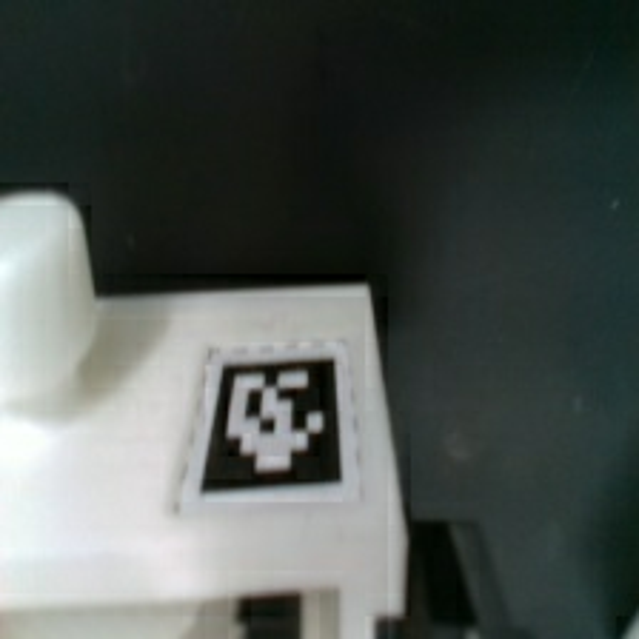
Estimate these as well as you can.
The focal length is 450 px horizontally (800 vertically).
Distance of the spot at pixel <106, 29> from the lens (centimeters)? 8.4 centimeters, roughly.
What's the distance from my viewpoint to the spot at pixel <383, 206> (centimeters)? Somewhere near 9.5 centimeters.
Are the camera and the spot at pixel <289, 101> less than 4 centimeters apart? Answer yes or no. No
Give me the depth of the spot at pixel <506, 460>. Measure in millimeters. Around 114 millimeters.
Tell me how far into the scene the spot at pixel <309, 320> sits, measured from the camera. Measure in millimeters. The depth is 83 millimeters.
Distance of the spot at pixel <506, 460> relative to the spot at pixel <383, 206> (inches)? Looks like 2.0 inches.
